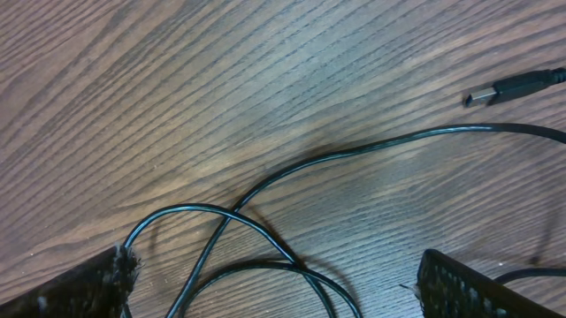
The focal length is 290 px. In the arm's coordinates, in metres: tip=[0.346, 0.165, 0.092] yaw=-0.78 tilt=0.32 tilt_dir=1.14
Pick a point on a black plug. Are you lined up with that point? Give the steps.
Black plug: pixel (517, 87)
Going straight down, the gripper lands at: (298, 190)
Offset right in the picture ≈ 0.125 m
Offset up in the picture ≈ 0.066 m
Picture right, in the arm's axes = (cos(yaw), sin(yaw)) = (cos(-0.78), sin(-0.78)) = (0.711, -0.703)
Picture up, in the arm's axes = (-sin(yaw), cos(yaw)) = (0.703, 0.711)
Move = offset right × picture right + offset up × picture up = 0.125 × (0.711, -0.703) + 0.066 × (0.703, 0.711) = (0.135, -0.041) m
Goal = tip + move = (0.346, 0.165) + (0.135, -0.041) = (0.481, 0.124) m
Length of the move = √(0.135² + (-0.041)²) = 0.141 m
Lined up (within 0.02 m)? 0.141 ≥ 0.02, so no
